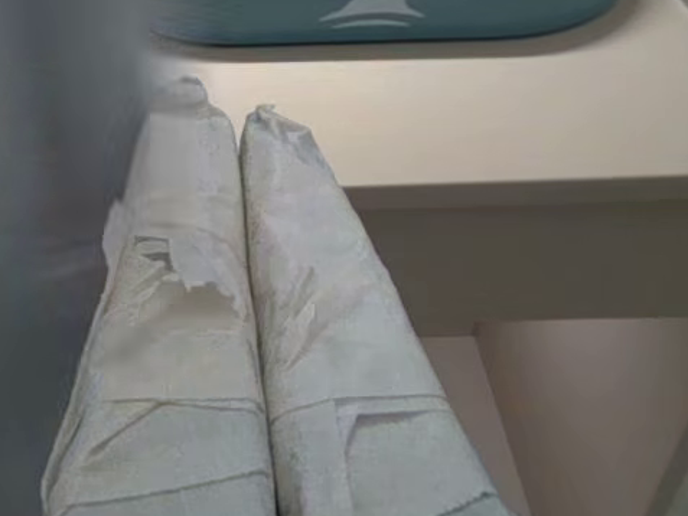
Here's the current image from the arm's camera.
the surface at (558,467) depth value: 83.5 cm
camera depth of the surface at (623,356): 70.6 cm
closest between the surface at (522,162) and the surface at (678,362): The surface at (522,162)
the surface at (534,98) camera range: 51.0 cm
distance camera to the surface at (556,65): 53.6 cm
